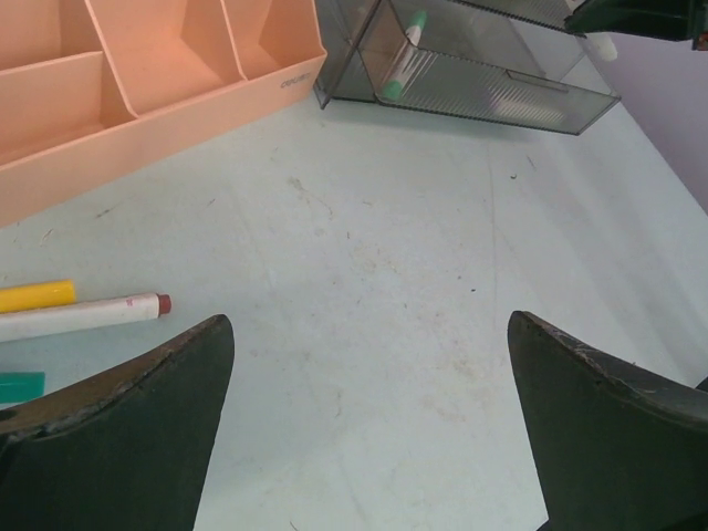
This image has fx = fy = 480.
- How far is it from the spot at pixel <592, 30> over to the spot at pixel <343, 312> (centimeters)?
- 26.5 centimeters
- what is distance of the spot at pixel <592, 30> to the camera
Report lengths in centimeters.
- 32.8 centimeters
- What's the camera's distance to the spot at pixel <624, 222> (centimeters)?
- 52.0 centimeters
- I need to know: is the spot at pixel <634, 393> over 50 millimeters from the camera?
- yes
